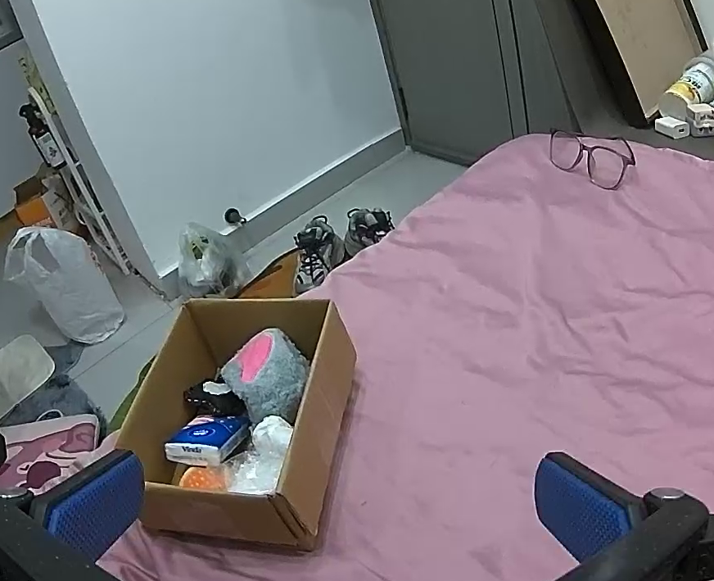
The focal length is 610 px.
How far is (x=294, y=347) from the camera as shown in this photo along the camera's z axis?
55.0 cm

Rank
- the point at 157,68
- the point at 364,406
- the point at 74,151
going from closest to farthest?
the point at 364,406
the point at 157,68
the point at 74,151

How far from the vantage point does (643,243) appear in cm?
61.5

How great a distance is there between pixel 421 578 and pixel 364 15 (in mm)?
1671

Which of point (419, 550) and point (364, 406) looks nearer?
point (419, 550)

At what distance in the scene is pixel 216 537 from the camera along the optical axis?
1.575 feet

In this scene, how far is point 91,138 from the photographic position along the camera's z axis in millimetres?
1349

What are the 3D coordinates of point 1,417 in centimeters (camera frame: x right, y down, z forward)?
(-93.4, 33.0, 138.9)

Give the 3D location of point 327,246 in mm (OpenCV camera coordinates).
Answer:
(-72, -107, 1479)

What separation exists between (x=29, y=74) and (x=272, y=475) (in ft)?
5.257

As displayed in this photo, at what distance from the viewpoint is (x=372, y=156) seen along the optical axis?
6.318ft

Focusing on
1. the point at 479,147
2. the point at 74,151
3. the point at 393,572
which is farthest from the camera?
the point at 479,147

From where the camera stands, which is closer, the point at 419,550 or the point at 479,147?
the point at 419,550

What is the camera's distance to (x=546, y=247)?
65.6cm

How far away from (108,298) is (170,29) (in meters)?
0.720

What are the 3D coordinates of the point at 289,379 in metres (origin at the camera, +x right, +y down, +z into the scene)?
(-0.057, 0.075, 0.512)

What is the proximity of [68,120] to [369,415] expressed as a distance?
1.248 meters

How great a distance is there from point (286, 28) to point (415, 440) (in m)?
1.385

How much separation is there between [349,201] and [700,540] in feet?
5.833

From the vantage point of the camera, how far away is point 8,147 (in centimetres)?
224.3

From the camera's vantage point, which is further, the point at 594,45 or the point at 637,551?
the point at 594,45

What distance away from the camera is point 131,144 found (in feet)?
4.664

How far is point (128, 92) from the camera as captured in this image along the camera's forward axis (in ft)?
4.483
